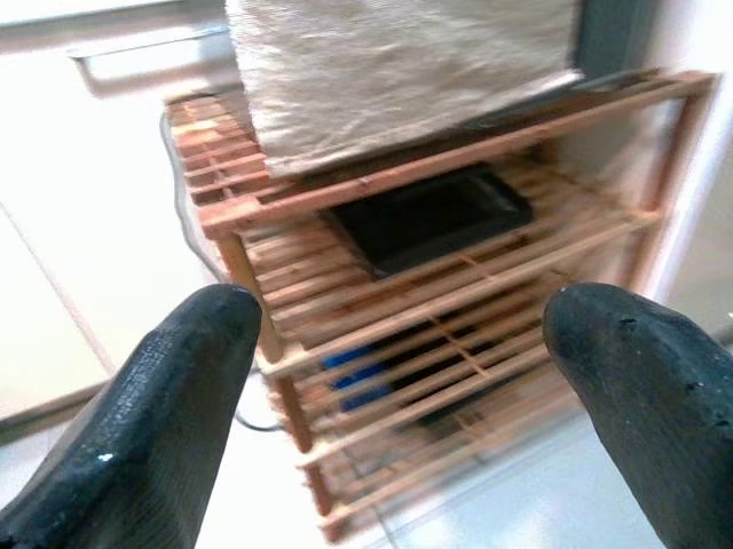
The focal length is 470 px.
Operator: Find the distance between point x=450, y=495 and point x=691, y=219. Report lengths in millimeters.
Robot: They're about 575mm apart.
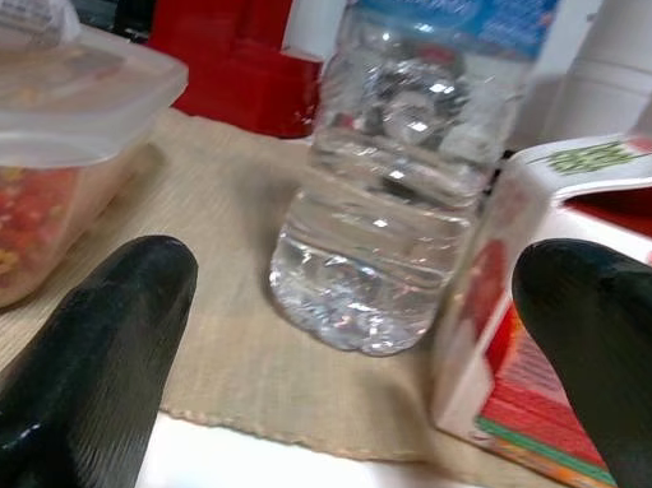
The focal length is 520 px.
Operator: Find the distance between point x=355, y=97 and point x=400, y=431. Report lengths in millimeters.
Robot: They're about 91mm apart.
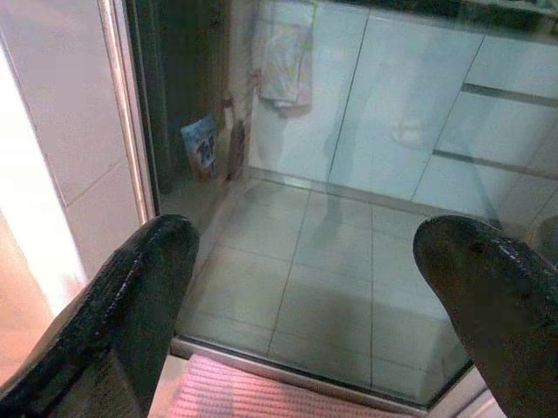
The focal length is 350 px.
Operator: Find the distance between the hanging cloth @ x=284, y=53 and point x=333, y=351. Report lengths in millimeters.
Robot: They're about 764mm apart.
